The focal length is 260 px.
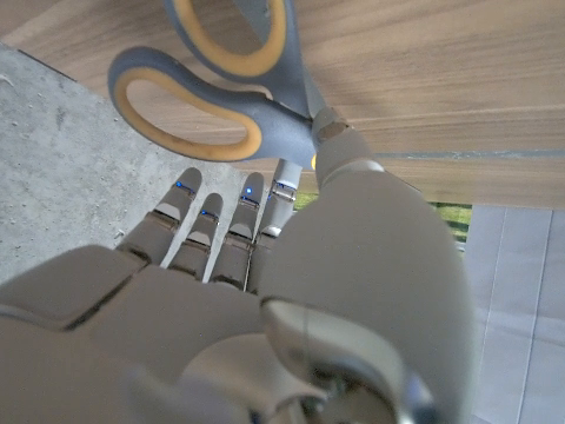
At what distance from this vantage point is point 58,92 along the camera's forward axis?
0.802 feet

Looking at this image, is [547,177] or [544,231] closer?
[547,177]

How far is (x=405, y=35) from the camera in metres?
0.149

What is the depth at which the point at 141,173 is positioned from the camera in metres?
0.329

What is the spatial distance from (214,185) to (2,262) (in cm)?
28.2

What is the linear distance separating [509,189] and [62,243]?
21.64 inches

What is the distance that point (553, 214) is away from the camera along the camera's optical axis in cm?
45.1

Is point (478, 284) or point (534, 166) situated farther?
point (478, 284)

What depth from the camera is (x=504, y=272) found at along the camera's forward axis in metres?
0.463

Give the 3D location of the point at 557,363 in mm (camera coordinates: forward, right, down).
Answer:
(420, 411, 211)

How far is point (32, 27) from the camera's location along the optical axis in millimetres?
183

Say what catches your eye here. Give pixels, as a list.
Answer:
- grey-and-yellow scissors [204, 86]

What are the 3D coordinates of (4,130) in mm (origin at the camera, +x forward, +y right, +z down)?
(212, -242, -66)

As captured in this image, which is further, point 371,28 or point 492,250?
point 492,250

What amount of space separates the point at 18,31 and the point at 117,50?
76 mm

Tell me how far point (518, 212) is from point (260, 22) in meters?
0.529

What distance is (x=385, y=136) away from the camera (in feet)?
0.888

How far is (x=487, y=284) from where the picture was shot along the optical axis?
469 millimetres
